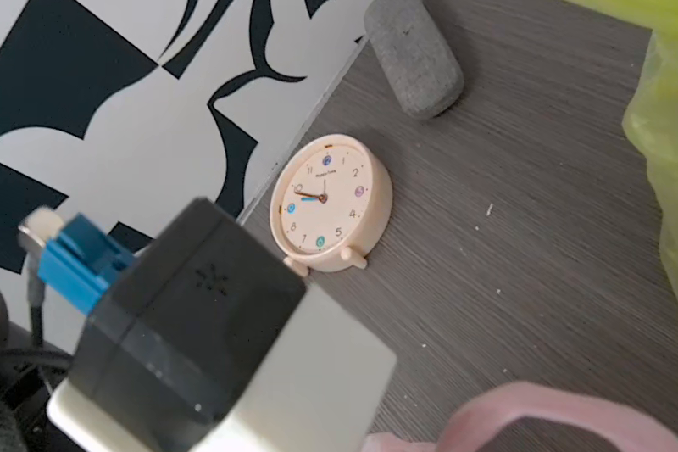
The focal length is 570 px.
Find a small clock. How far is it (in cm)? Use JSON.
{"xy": [332, 209], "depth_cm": 54.5}
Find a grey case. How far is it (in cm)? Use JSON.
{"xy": [414, 63], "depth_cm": 53.7}
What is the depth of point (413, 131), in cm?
55.4
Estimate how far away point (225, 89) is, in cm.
65.6
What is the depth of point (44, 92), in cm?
55.0
